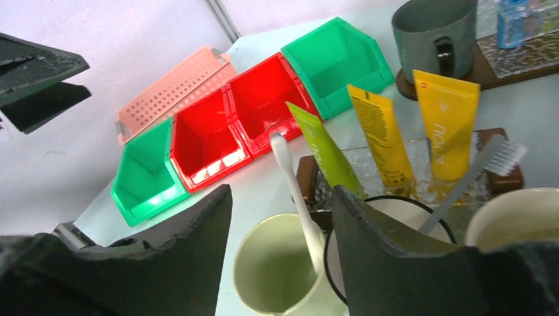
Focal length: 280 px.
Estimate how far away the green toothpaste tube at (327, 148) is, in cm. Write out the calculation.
Physical size ≈ 2.5 cm
Edge pixels: (313, 156), (336, 144)
Size in pixels = √((336 - 313)² + (156 - 144)²) = 26 px
Distance from the camera = focal length · physical size / size in pixels = 280 · 2.5 / 26 = 26.9 cm
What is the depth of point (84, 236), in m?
0.571
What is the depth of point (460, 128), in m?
0.199
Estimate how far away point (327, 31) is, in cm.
50.7
